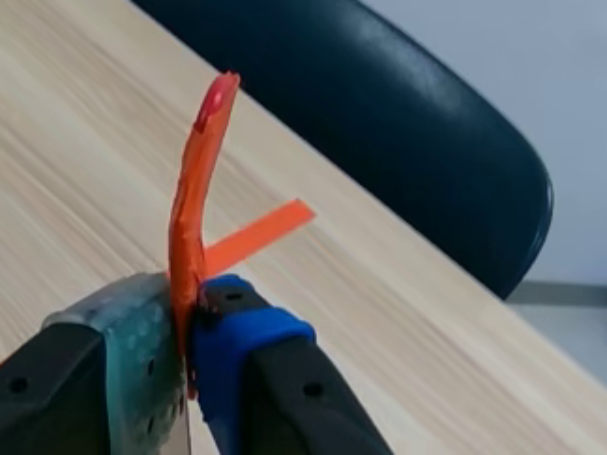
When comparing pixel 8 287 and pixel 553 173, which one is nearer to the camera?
pixel 8 287

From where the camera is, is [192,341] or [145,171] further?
[145,171]

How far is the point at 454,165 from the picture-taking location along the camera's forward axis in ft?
1.914

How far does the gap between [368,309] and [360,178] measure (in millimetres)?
163

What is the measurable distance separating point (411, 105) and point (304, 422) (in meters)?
0.543

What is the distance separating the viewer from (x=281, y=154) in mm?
569

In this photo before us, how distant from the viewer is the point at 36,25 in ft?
1.873

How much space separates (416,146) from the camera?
59.7 cm

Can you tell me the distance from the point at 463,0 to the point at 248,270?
786 mm

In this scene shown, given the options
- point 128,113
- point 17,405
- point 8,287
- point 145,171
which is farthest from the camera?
point 128,113

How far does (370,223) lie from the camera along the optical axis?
0.550 metres

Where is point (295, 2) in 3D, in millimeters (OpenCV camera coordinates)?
(-8, -189, 637)

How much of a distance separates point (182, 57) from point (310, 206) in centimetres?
18.2

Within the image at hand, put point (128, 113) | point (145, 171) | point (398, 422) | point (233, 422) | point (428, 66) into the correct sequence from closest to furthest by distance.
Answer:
point (233, 422)
point (398, 422)
point (145, 171)
point (128, 113)
point (428, 66)

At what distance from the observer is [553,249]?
1.642 metres

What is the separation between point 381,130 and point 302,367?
0.527m

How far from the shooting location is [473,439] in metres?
0.436

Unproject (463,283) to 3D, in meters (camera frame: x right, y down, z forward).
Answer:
(0.116, 0.042, 0.541)

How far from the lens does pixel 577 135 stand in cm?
139.3

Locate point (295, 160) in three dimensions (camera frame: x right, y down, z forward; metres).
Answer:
(-0.007, -0.051, 0.572)

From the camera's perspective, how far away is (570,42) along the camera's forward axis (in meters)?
1.223

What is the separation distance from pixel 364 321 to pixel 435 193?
0.157 m

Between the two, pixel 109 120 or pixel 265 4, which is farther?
pixel 265 4
